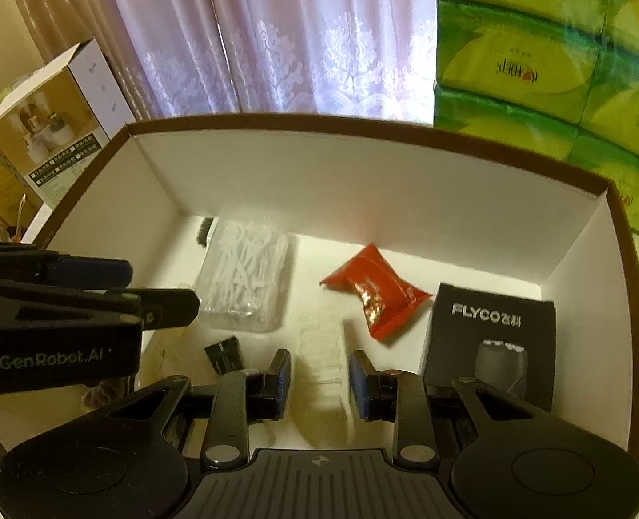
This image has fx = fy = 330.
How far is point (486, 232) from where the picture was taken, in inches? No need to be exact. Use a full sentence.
The distance from the camera to point (486, 232) is 8 inches.
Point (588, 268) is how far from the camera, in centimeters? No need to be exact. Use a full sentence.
The camera sees point (588, 268) at a depth of 14 centimeters.
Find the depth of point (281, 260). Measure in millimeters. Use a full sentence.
Point (281, 260) appears at a camera distance of 244 millimeters.
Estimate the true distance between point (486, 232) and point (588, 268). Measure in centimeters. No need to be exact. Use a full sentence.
Going straight from point (486, 232) to point (588, 268) covers 7 centimeters.
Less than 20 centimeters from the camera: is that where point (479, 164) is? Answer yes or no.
yes
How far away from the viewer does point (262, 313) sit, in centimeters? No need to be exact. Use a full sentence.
Point (262, 313) is at a depth of 22 centimeters.
